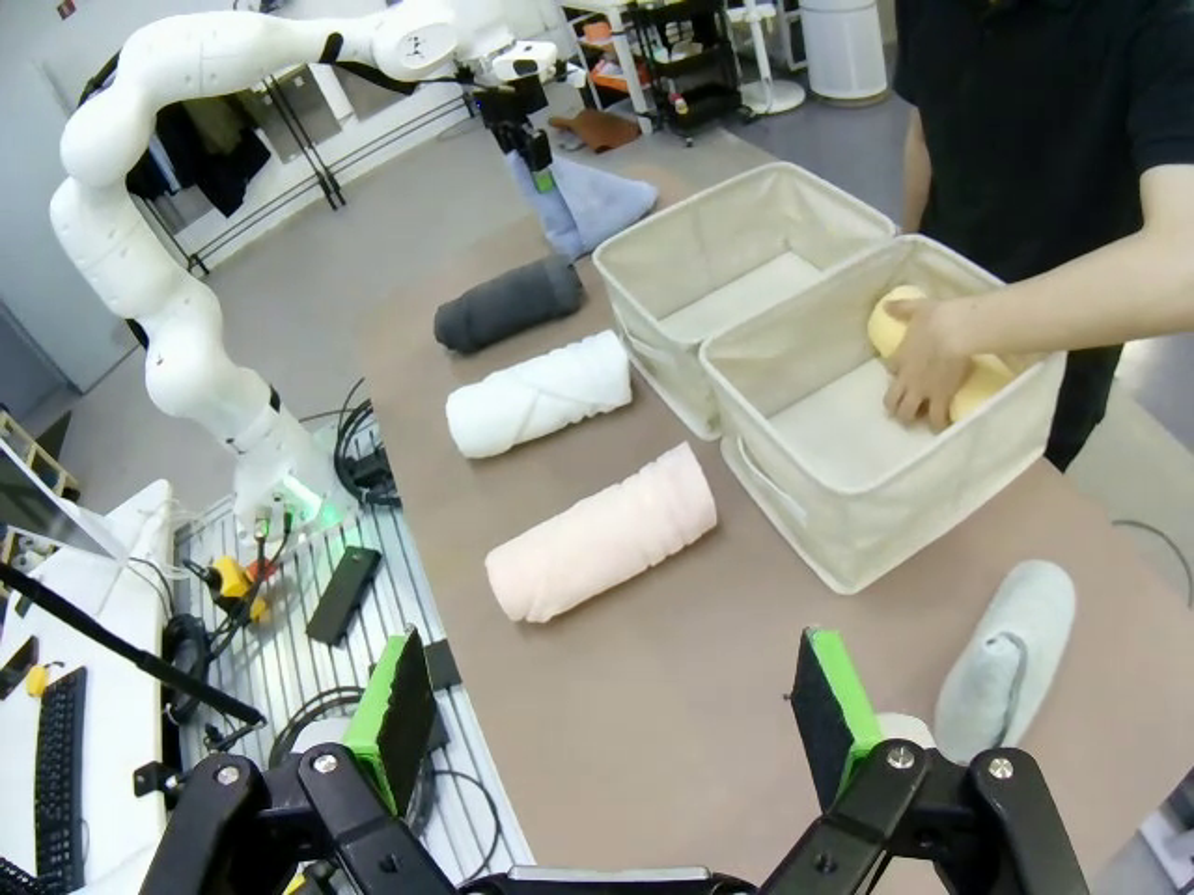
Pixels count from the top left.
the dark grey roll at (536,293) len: 21 cm
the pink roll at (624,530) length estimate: 21 cm
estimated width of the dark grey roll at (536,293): 8 cm
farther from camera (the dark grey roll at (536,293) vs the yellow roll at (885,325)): The dark grey roll
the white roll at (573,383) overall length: 21 cm
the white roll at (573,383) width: 8 cm
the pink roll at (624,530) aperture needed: 8 cm
